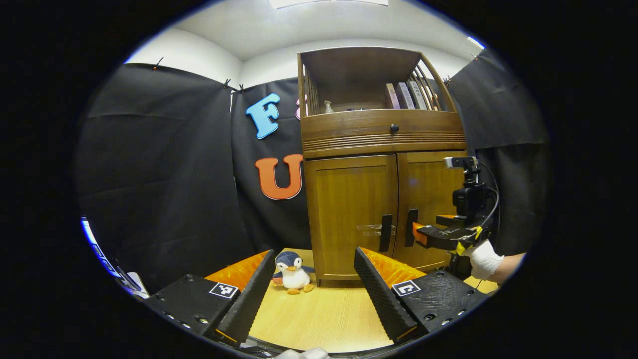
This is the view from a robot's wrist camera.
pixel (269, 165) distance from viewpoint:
93 cm
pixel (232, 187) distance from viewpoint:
85 cm
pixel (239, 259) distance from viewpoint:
79 cm
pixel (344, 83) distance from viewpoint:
70 cm
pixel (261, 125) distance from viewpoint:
92 cm
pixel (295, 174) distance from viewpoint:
92 cm
